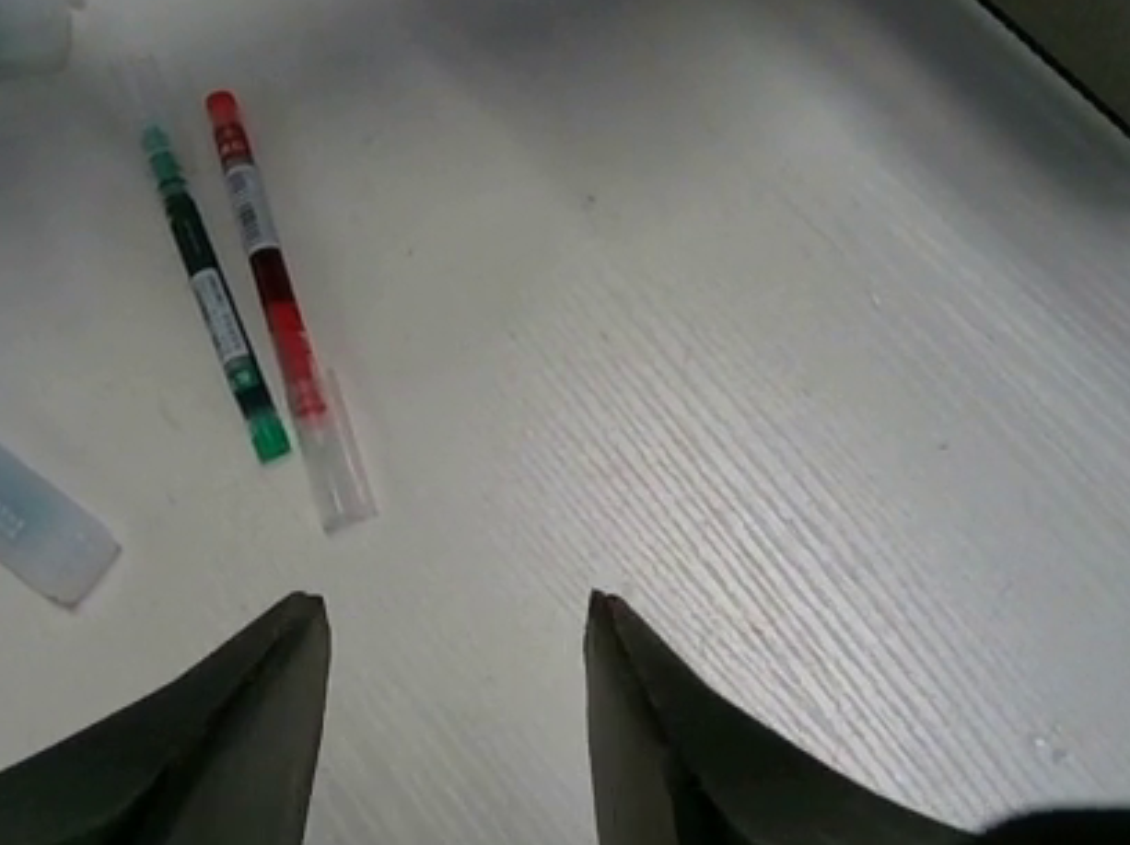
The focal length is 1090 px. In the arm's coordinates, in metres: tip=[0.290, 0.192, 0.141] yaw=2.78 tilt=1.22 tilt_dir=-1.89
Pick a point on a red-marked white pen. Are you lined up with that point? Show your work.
Red-marked white pen: pixel (280, 307)
Where the gripper would land if lowered vertically: (537, 730)
Error right in the picture ≈ -0.070 m
Error up in the picture ≈ 0.115 m
Picture right, in the arm's axes = (cos(yaw), sin(yaw)) = (cos(2.78), sin(2.78)) = (-0.935, 0.354)
Picture up, in the arm's axes = (-sin(yaw), cos(yaw)) = (-0.354, -0.935)
Move = error right × picture right + error up × picture up = -0.070 × (-0.935, 0.354) + 0.115 × (-0.354, -0.935) = (0.025, -0.132) m
Goal = tip + move = (0.290, 0.192) + (0.025, -0.132) = (0.315, 0.060) m
Length of the move = √(0.025² + (-0.132)²) = 0.134 m
Lined up (within 0.02 m)? 0.134 ≥ 0.02, so no
